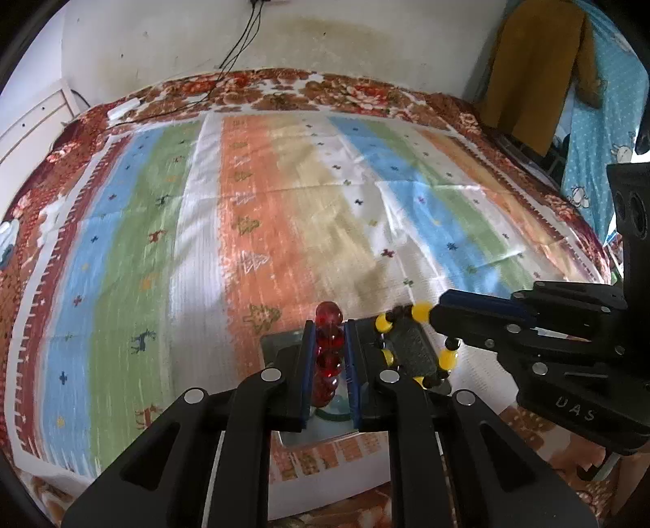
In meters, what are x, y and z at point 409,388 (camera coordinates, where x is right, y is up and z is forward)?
(0.025, -0.038, 0.069)

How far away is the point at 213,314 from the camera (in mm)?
249

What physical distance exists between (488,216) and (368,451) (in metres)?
0.54

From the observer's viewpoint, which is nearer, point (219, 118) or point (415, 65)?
point (219, 118)

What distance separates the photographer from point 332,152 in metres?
0.52

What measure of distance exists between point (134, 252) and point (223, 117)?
520 mm

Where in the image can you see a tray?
[276, 343]

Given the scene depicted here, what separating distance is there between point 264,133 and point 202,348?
52.0 cm

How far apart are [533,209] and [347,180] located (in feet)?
2.17

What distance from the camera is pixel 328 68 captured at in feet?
2.72

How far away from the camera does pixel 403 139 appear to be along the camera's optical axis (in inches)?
26.77

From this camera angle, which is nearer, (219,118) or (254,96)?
(219,118)

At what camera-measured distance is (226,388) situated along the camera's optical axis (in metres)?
0.20

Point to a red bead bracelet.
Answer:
(327, 353)

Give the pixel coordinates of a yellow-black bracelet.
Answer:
(421, 345)

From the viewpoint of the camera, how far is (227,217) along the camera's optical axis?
0.35 meters

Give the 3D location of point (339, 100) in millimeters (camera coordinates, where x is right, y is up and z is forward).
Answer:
(36, 634, 790)

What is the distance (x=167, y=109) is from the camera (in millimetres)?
591

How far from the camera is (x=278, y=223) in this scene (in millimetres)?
359

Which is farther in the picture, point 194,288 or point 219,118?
point 219,118
